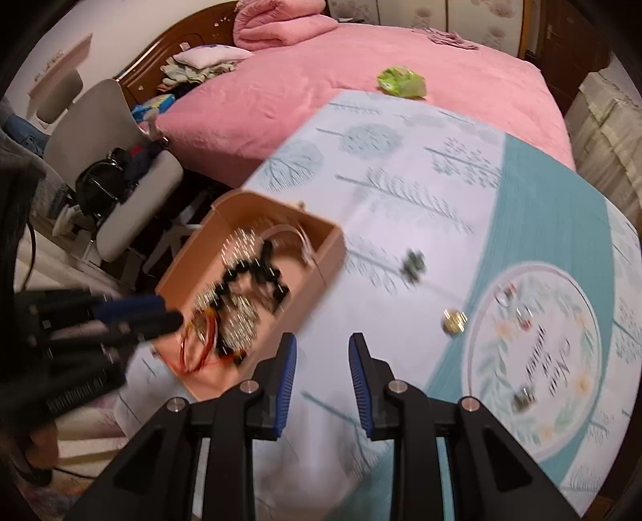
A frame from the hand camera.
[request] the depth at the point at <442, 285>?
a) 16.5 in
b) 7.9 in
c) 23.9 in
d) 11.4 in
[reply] b) 7.9 in
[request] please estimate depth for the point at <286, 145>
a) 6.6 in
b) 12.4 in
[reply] b) 12.4 in
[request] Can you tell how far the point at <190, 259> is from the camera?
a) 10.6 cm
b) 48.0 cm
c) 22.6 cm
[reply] c) 22.6 cm
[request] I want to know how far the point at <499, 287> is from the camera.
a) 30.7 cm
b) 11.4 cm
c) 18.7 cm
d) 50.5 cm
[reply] c) 18.7 cm
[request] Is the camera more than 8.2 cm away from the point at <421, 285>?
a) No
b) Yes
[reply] b) Yes
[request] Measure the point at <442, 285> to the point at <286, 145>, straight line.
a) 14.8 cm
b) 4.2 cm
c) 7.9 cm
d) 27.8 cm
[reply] d) 27.8 cm
